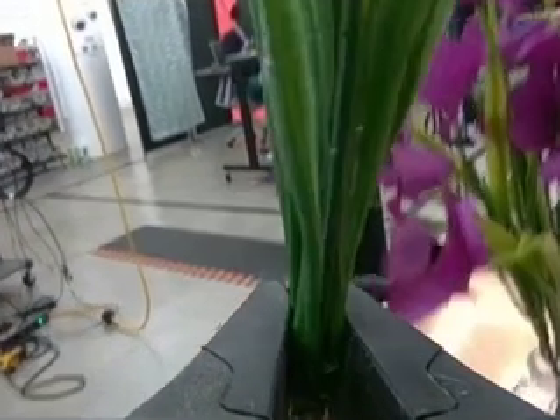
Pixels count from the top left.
1. I'm trying to tell which is farther from the camera, pixel 464,398 or pixel 325,266.
A) pixel 464,398 B) pixel 325,266
B
2. Length of the straight line joining pixel 534,51 and pixel 325,266?
A) 0.16 metres B) 0.11 metres
B
3. Q: distance between pixel 11,30 and pixel 360,64?
A) 10.76 metres B) 5.75 metres
B
4. Please tell me the depth of pixel 11,30 as seen from the camera.
A) 1.14 metres B) 3.06 metres C) 1.87 metres D) 5.03 metres
D
5. i need the depth for pixel 534,51
A) 0.11 metres B) 0.16 metres
B
6. What depth does the camera see pixel 538,378 at?
A) 0.19 metres B) 0.29 metres
B
7. So how far away from us is pixel 274,246 in this picture?
A) 6.14 metres B) 3.06 metres
B
8. What is the direct line distance between pixel 538,378 and pixel 274,246?
A) 5.05 metres B) 2.78 metres
B
